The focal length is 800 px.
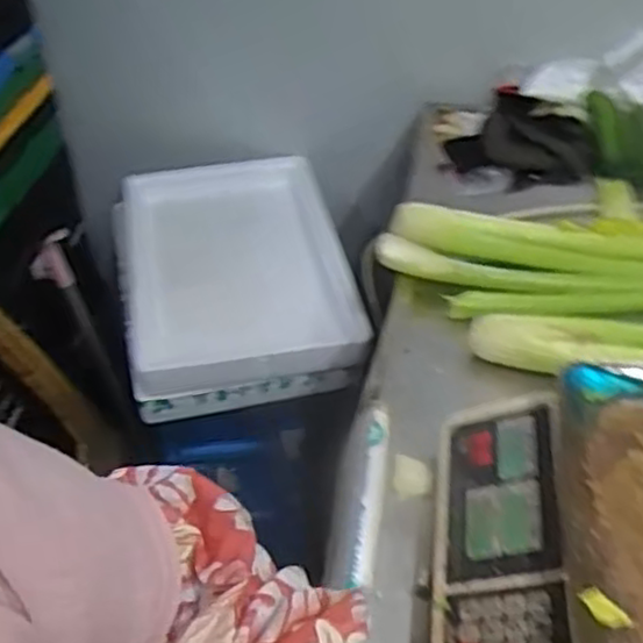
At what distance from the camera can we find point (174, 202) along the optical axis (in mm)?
1281

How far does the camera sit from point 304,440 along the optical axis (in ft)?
4.002

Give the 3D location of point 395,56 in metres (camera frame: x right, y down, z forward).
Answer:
(0.103, -0.368, 1.139)

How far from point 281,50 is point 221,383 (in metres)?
0.512

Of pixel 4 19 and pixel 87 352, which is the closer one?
pixel 4 19

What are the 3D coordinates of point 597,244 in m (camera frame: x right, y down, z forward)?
(0.311, -0.086, 0.918)

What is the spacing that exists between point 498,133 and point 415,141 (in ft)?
0.518

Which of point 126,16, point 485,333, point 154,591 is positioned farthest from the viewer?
point 126,16

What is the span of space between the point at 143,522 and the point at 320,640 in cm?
9.7

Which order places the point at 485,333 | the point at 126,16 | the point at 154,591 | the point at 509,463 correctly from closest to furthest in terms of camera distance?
the point at 154,591 → the point at 509,463 → the point at 485,333 → the point at 126,16

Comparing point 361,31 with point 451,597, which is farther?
point 361,31

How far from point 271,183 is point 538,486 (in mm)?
760

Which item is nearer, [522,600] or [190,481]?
[190,481]

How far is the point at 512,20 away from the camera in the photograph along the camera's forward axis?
108.2 centimetres

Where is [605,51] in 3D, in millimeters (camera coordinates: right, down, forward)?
(400, -380, 1160)

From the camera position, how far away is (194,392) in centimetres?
99.3

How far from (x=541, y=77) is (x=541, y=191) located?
0.175m

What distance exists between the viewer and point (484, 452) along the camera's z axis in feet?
2.302

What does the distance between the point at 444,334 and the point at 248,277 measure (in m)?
0.473

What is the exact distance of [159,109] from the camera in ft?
4.860

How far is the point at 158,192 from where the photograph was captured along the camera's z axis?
1.277 m

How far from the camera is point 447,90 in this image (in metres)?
1.195

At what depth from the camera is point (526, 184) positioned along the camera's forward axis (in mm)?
1083
